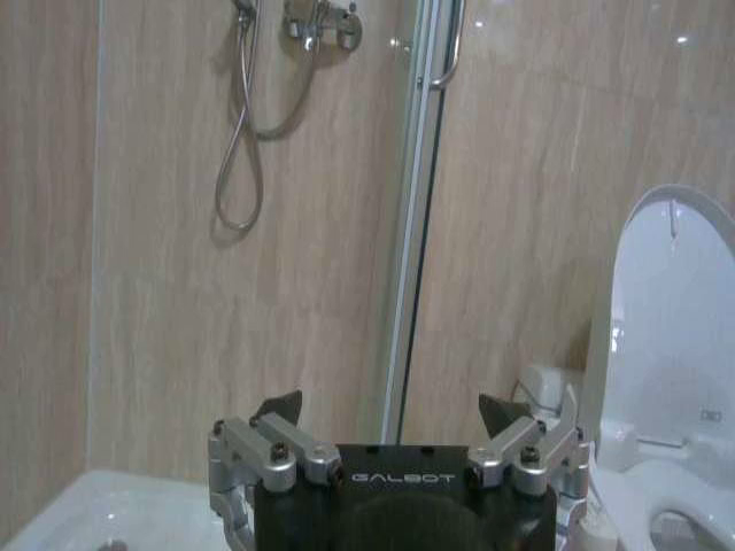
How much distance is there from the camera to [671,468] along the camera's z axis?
0.829 m

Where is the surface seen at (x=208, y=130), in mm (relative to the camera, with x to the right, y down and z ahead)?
(-447, -295, 1000)

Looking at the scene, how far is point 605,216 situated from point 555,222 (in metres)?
0.153

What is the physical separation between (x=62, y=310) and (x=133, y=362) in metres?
0.191

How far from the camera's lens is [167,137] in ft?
3.261

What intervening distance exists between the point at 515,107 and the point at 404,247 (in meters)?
0.608

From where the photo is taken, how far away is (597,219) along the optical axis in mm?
1096

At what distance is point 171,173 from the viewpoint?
100.2cm

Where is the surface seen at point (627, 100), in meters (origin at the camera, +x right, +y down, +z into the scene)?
(0.723, -0.379, 1.073)

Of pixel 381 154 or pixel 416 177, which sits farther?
pixel 381 154

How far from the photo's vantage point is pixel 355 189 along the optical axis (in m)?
1.038

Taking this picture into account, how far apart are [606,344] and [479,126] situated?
0.537 m

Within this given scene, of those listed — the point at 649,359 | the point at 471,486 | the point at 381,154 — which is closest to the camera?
the point at 471,486

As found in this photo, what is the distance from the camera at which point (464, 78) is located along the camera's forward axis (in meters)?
1.034

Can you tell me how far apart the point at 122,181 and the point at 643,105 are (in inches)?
57.53

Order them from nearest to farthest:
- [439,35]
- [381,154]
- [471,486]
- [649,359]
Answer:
[471,486]
[439,35]
[649,359]
[381,154]

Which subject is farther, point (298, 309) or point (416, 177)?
point (298, 309)

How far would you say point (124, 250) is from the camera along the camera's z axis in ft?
3.299

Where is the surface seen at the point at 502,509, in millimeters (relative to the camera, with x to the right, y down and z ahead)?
(44, 61, 131)

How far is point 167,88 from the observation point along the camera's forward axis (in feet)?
3.231

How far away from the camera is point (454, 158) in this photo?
41.57 inches

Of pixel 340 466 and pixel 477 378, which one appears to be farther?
pixel 477 378

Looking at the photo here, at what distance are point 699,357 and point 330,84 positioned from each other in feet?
3.355
